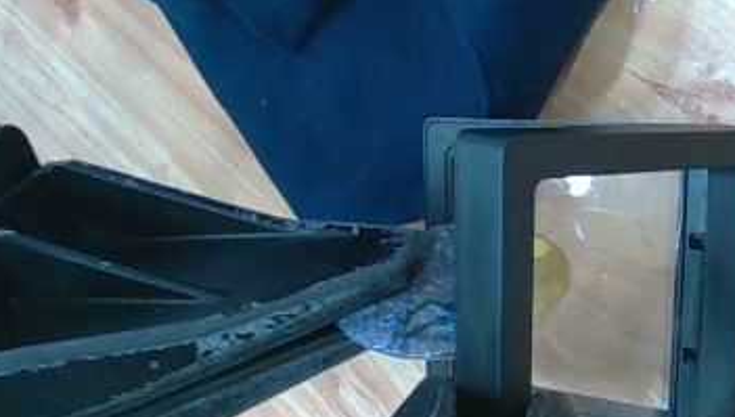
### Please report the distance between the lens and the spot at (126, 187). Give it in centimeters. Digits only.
19.1

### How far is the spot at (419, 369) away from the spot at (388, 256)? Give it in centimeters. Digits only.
9.5

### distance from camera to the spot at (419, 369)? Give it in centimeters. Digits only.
25.3

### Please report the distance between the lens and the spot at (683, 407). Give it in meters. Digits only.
0.172

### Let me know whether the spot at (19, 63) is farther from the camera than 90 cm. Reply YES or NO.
NO

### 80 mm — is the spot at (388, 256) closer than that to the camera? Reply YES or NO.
NO

